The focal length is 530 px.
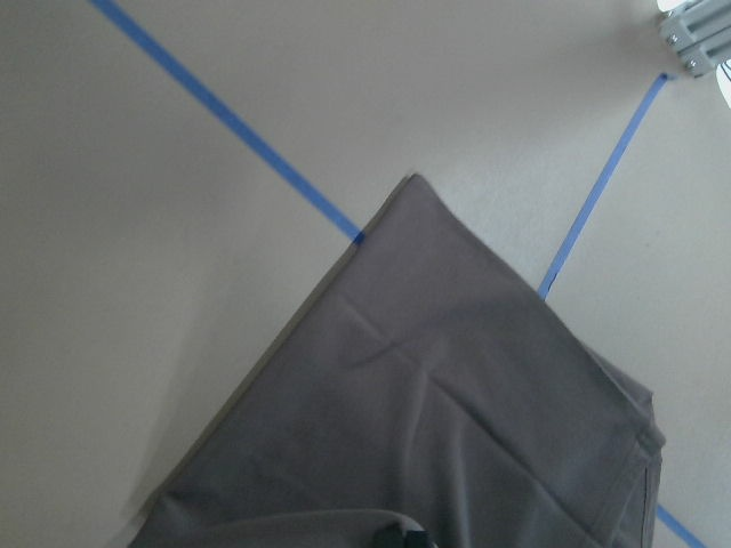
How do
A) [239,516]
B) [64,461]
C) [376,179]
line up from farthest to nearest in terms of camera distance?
[376,179] > [239,516] > [64,461]

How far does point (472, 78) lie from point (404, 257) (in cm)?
16.0

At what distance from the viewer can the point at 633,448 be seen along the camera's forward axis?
444 millimetres

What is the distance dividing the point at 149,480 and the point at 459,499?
20.6 centimetres

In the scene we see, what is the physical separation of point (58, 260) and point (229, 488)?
0.159 m

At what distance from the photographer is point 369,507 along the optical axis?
0.343 metres

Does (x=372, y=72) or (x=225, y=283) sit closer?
(x=225, y=283)

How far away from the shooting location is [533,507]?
0.397 meters

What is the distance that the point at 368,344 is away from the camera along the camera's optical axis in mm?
355

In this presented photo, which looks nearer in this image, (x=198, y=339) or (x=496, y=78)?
(x=198, y=339)

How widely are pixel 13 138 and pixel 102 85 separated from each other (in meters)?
0.056

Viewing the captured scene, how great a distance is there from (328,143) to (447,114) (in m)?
0.103

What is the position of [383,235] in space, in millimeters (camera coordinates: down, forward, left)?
(-29, 369, -12)

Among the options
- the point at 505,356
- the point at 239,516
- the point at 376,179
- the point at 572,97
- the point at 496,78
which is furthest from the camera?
the point at 572,97

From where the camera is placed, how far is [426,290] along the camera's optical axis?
0.379 meters

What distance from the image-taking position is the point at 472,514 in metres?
0.374

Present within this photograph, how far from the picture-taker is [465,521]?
1.217 feet

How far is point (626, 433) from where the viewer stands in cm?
44.3

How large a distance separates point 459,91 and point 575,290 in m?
0.186

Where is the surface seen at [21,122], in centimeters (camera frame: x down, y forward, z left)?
(-8.3, 28.5, 18.6)

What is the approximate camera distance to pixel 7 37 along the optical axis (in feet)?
0.941

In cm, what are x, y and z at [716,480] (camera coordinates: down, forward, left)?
(18.8, 48.8, -32.4)

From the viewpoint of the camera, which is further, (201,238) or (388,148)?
(388,148)
